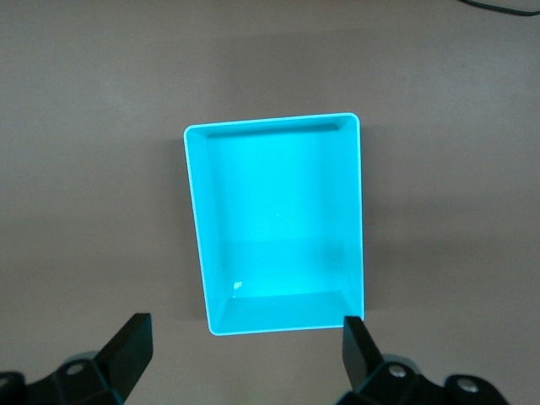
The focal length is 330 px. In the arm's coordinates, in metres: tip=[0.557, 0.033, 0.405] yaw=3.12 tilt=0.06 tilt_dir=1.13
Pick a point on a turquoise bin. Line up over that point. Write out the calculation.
Turquoise bin: pixel (276, 186)
Where the gripper would land: (269, 199)
Offset right in the picture ~ 0.012 m
Offset up in the picture ~ 0.022 m
Picture right, in the arm's axes = (cos(yaw), sin(yaw)) = (cos(3.12), sin(3.12)) = (-1.000, 0.022)
Picture up, in the arm's axes = (-sin(yaw), cos(yaw)) = (-0.022, -1.000)
Move = offset right * picture right + offset up * picture up = 0.012 * (-1.000, 0.022) + 0.022 * (-0.022, -1.000) = (-0.012, -0.022) m
New position = tip + move = (0.557, 0.033) + (-0.012, -0.022) = (0.545, 0.011) m
Length of the move = sqrt((-0.012)**2 + (-0.022)**2) = 0.025 m
Lined up before moving (within 0.02 m)? 0.025 >= 0.02, so no
